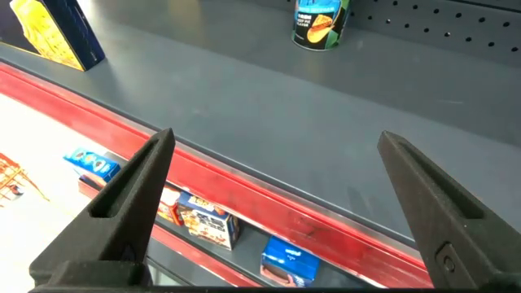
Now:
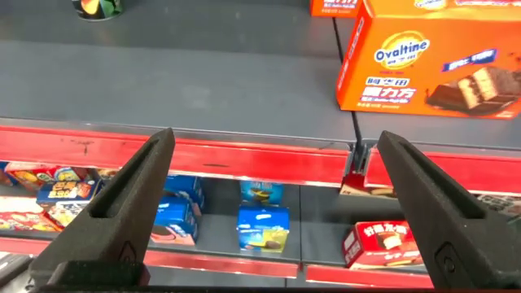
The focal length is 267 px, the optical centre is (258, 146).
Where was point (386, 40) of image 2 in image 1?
out of view
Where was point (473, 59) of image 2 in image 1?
out of view
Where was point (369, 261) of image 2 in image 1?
out of view
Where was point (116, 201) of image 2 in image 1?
on the gripper
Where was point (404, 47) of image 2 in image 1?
out of view
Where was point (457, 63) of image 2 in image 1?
out of view
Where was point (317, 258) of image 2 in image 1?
out of view
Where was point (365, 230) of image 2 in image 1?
out of view
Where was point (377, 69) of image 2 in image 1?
out of view
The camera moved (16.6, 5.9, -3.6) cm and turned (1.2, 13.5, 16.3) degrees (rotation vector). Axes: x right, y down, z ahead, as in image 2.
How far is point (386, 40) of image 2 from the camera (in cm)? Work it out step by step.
Match in image 1: out of view, so can't triangulate
Estimated depth: about 18.7 cm
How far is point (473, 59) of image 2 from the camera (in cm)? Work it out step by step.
Match in image 1: out of view, so can't triangulate
Estimated depth: about 19.3 cm
